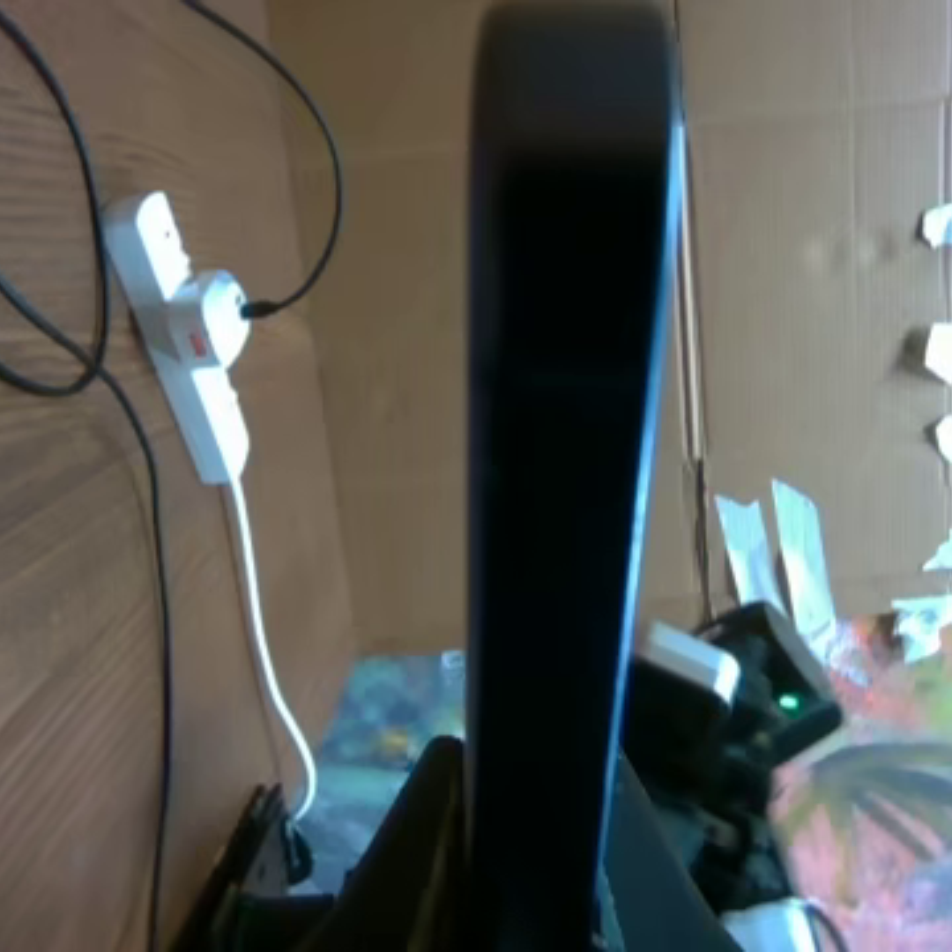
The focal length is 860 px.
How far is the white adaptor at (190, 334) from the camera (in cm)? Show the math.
True span ≈ 6.4 cm
Opposite edges: (148, 352), (241, 315)
Span in the image = √((241 − 148)² + (352 − 315)²) = 100 px
Distance = focal length × true span ÷ span in the image = 860 × 6.4 ÷ 100 = 55.0 cm
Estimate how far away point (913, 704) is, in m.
1.092
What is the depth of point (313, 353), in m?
0.999
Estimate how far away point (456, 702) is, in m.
1.107
